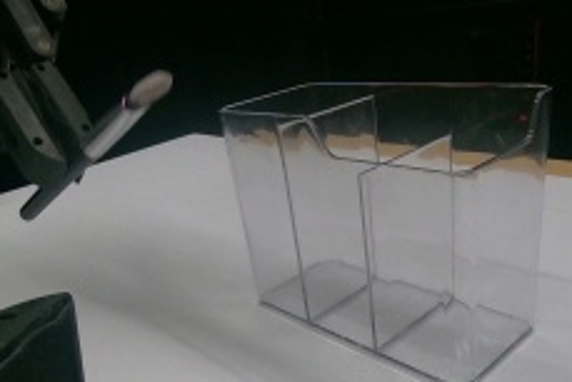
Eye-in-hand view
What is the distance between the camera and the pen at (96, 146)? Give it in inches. Roughly 7.2 inches
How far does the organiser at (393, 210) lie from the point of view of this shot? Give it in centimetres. Roughly 18.9 centimetres
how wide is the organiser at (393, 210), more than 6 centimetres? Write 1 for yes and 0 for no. 1
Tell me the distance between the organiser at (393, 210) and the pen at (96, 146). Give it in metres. Roughly 0.104 metres
